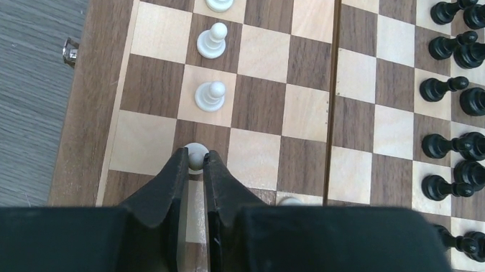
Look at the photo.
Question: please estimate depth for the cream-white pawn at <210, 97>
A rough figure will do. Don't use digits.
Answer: Sixteen centimetres

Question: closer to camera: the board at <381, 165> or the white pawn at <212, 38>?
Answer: The white pawn

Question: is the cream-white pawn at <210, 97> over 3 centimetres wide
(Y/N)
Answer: N

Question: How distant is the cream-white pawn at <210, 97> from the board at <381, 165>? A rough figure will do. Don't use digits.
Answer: Eleven centimetres

